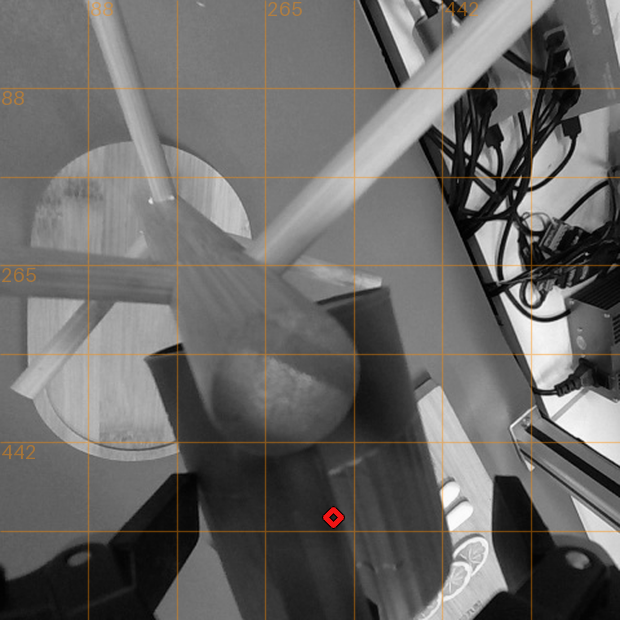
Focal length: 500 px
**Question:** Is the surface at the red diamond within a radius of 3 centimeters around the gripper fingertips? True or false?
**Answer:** false

